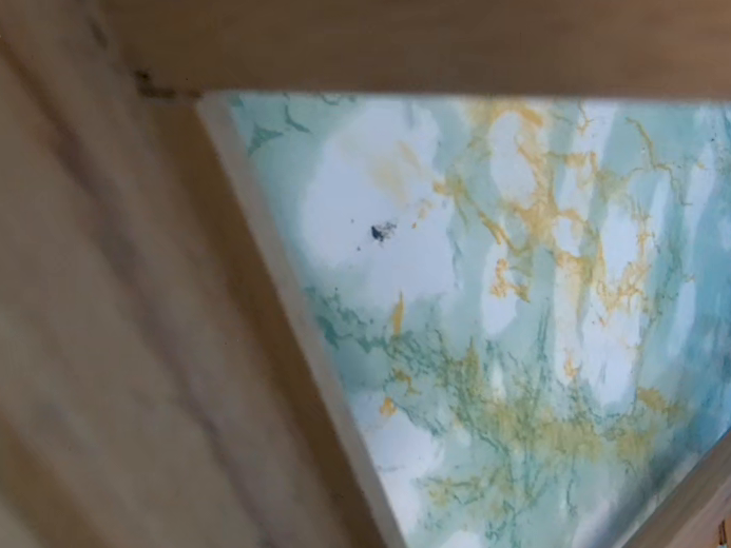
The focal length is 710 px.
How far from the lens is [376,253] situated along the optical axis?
161 millimetres

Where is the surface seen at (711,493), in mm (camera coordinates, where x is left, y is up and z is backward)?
(-149, -90, -351)

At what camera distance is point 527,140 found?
0.656 ft

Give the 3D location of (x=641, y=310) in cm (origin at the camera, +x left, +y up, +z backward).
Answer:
(-10.5, -1.2, -30.0)

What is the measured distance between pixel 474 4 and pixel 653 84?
0.60 inches

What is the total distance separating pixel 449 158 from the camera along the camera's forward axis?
17.4 cm

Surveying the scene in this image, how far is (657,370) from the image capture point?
0.33 meters

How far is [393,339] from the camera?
0.17 m

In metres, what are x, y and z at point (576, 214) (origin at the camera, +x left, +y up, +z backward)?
(-0.063, 0.018, -0.234)

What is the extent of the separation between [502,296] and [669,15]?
0.16m

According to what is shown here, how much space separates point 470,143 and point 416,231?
27 millimetres

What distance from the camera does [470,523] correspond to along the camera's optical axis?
230 mm

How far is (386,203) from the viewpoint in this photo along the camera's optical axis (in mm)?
159

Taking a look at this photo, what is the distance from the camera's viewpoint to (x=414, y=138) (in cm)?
16.1

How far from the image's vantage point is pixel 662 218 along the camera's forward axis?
0.965ft
